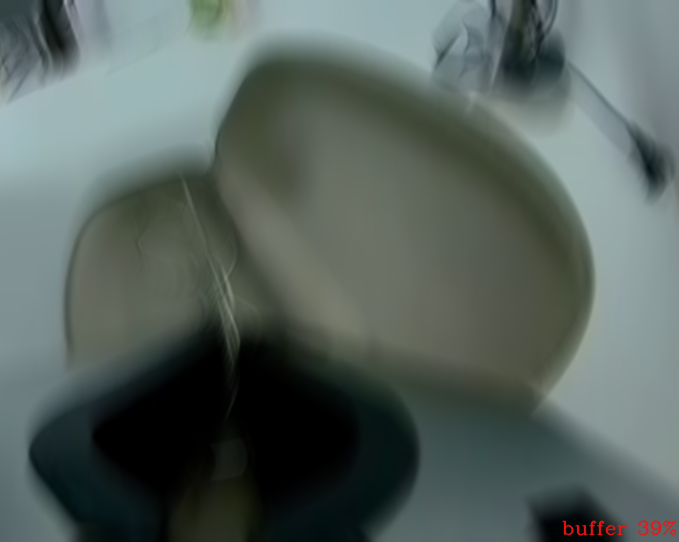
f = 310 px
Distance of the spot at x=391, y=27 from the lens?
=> Approx. 14.1 inches
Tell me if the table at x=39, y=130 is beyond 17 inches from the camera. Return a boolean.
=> False
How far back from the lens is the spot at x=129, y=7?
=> Approx. 22.8 inches
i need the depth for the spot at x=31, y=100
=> Approx. 9.1 inches
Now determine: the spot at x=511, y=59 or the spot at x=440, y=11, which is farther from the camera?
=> The spot at x=440, y=11
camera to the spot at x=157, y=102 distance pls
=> Approx. 9.5 inches
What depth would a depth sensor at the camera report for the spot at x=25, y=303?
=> Approx. 4.9 inches
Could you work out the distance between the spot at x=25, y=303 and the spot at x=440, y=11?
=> Approx. 20.2 inches
